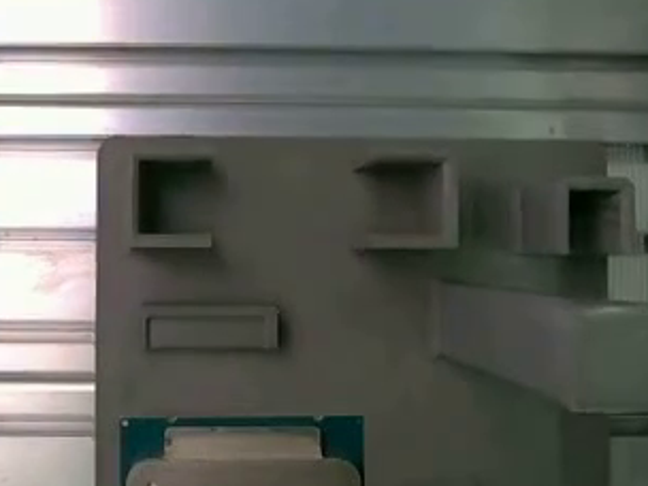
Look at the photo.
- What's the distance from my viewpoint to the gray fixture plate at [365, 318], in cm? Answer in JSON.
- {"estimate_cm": 36.5}
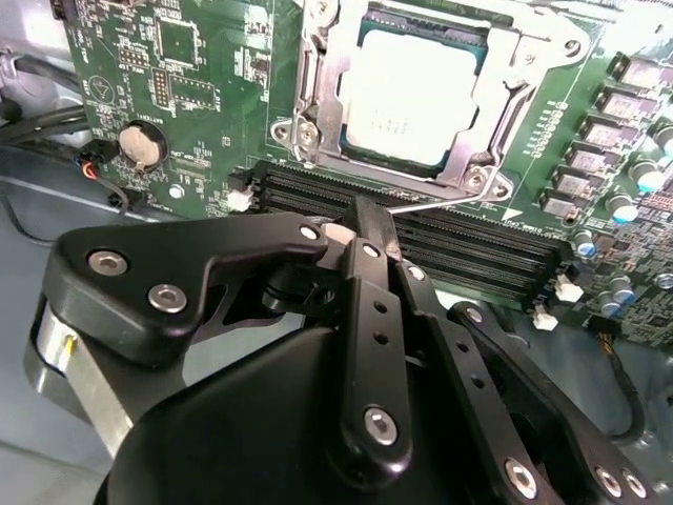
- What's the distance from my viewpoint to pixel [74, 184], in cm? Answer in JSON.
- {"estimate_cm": 23.1}
